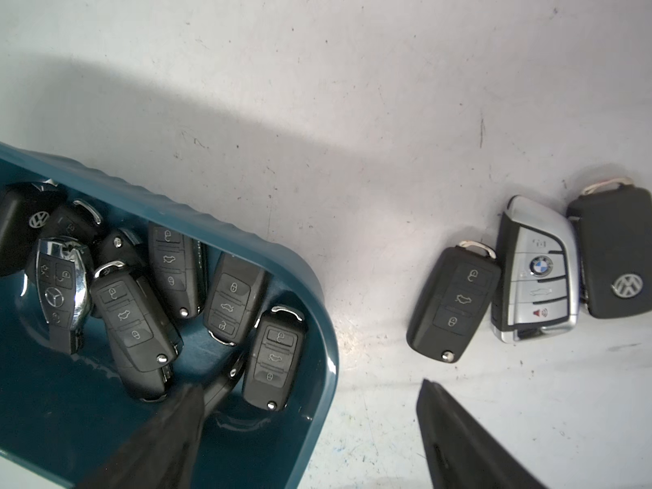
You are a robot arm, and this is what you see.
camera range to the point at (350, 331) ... 185 mm.
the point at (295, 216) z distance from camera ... 173 mm.
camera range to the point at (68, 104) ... 169 mm.
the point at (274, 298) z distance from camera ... 175 mm.
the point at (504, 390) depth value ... 185 mm.
